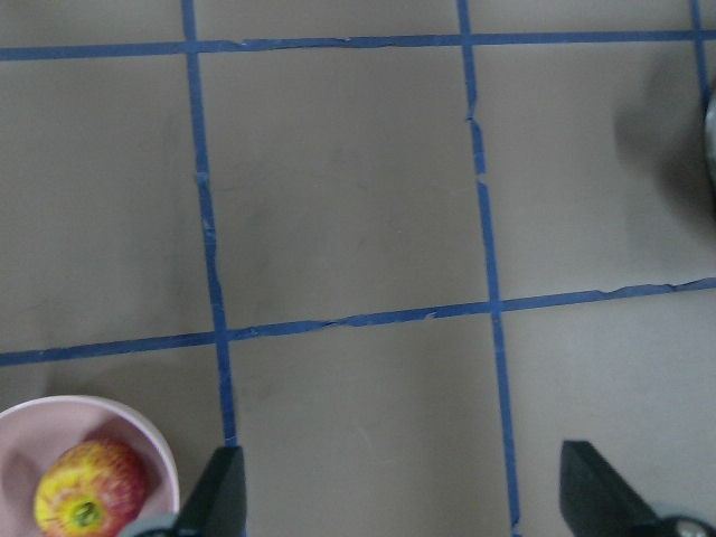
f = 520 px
Only counting the approach direction, the bowl at pixel (40,427) is forward of the fingertip plane by 23 centimetres.
The side of the gripper that the bowl at pixel (40,427) is on is the left.
